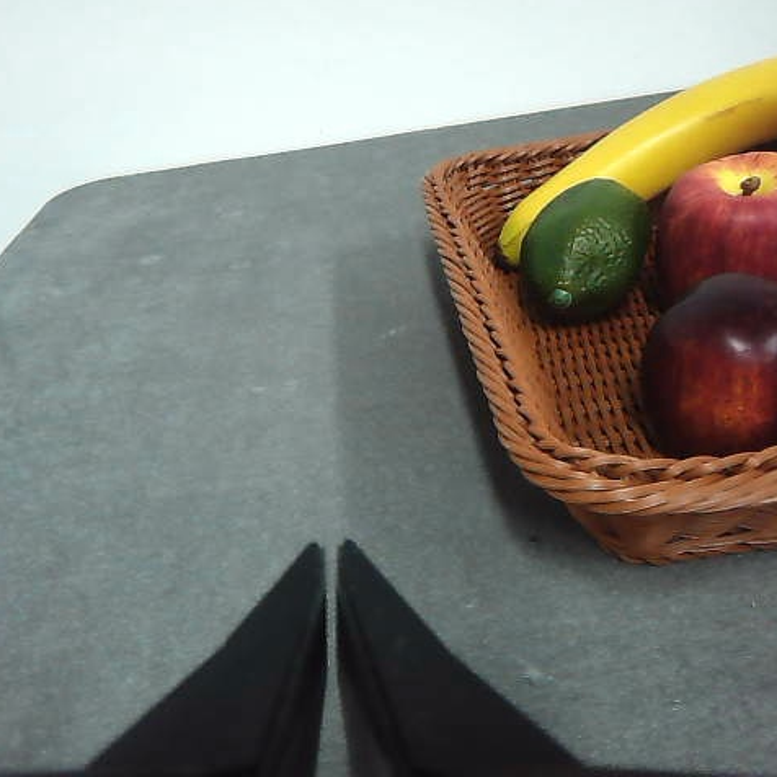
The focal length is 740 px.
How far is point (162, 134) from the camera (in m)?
0.694
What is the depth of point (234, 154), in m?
0.706
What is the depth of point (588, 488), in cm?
20.6
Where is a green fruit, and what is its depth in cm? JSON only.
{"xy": [586, 242], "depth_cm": 33.5}
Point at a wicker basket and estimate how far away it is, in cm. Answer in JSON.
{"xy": [560, 389], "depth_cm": 32.5}
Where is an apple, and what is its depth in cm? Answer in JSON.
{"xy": [753, 213], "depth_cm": 30.0}
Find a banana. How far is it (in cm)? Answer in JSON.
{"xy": [764, 100], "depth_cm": 36.2}
